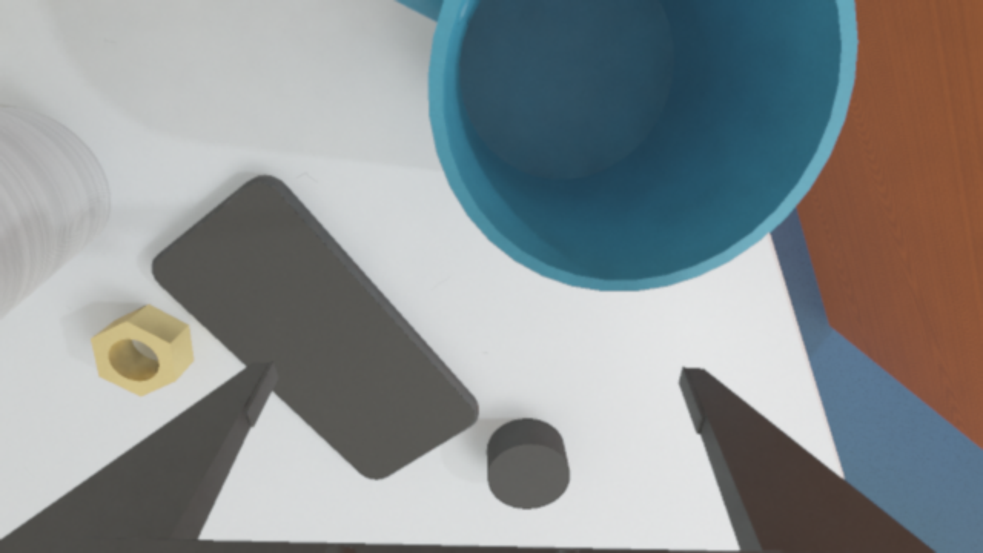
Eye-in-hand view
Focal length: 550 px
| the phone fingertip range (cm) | 12.3 |
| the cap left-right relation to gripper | right |
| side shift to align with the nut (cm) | left: 15.6 |
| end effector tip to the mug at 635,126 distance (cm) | 12.4 |
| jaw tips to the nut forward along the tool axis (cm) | 7.6 |
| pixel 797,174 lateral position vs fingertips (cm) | right: 7.0 |
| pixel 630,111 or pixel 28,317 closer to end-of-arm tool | pixel 630,111 |
